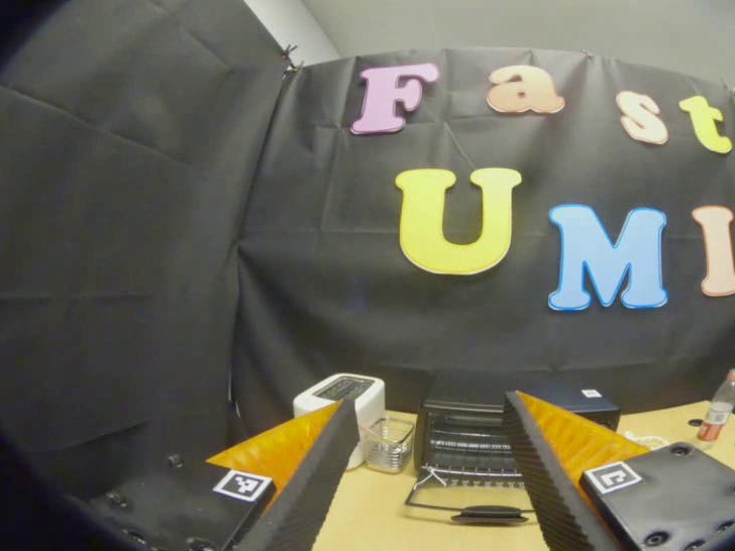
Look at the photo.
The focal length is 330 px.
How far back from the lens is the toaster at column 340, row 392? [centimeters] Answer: 61.6 centimeters
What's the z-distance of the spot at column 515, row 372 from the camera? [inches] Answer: 26.1 inches
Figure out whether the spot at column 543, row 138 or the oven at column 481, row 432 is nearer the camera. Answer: the oven at column 481, row 432
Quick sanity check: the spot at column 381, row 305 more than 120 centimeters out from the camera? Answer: no
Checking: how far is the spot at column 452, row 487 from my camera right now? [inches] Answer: 18.2 inches
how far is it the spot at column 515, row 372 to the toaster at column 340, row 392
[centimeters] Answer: 39.6 centimeters
